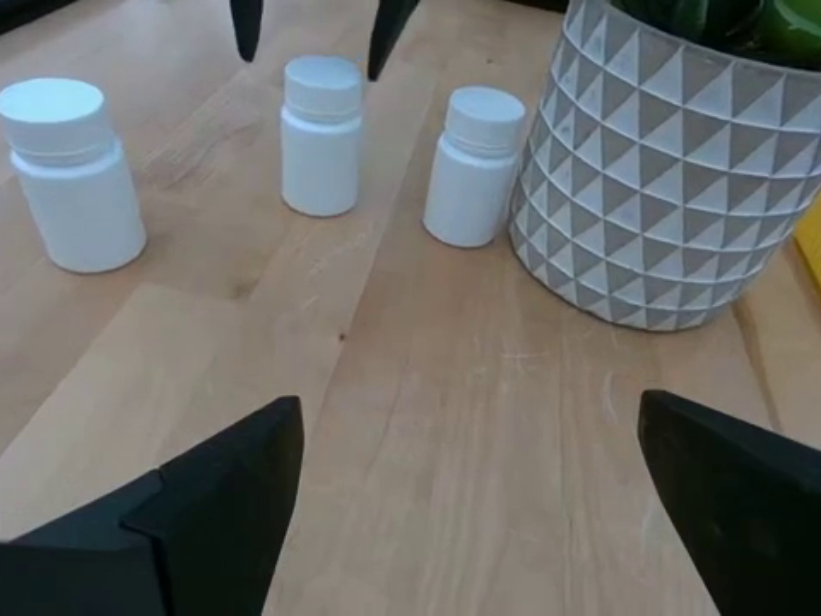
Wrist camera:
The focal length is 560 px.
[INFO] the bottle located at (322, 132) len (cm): 8
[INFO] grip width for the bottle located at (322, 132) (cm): 4
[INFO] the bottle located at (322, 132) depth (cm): 25
